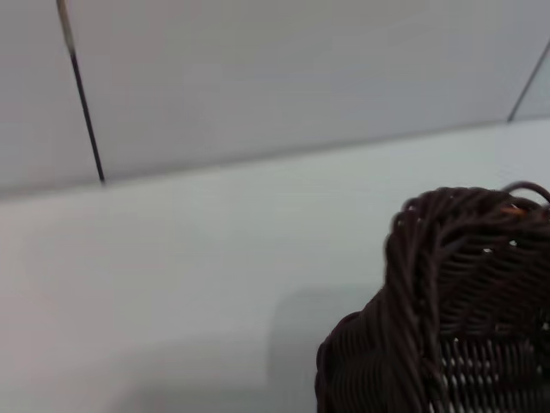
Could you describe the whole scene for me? A dark brown woven basket sits at the lower right on a smooth white surface. Behind it is a pale, greyish-white panelled backdrop with thin dark vertical seams. The rest of the surface is mostly bare, with soft shadows near the basket.
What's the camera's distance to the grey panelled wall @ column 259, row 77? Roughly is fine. 50 centimetres
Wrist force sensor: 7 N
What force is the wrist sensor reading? 7 N
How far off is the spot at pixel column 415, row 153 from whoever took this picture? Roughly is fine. 61 centimetres
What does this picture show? It shows part of a dark brown wicker basket on a white surface in front of pale panels.
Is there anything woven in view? Yes, there is.
